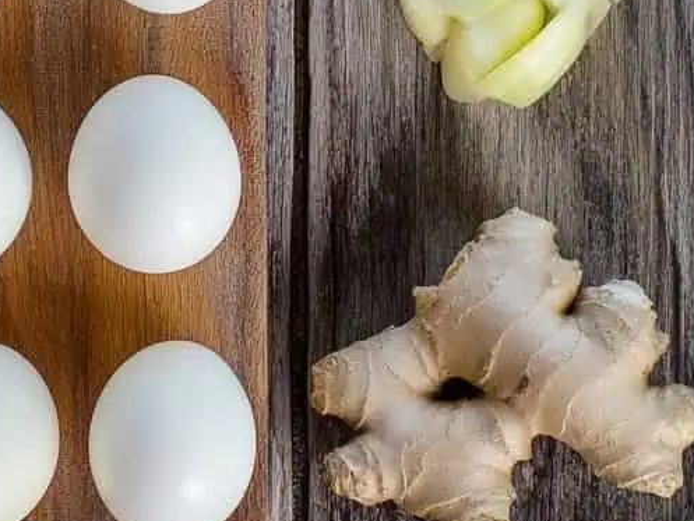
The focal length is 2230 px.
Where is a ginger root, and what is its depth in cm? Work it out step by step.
Position in the image: (518, 389)
Edges: (327, 457), (665, 342)
Size in pixels = √((665 - 327)² + (457 - 342)²) = 357 px
True size ≈ 9.9 cm
Depth = focal length × true size / size in pixels = 2230 × 9.9 / 357 = 61.8 cm
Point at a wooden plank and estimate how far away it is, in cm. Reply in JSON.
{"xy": [49, 106], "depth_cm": 63.2}
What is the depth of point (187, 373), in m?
0.60
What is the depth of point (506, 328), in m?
0.62
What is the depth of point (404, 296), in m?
0.65
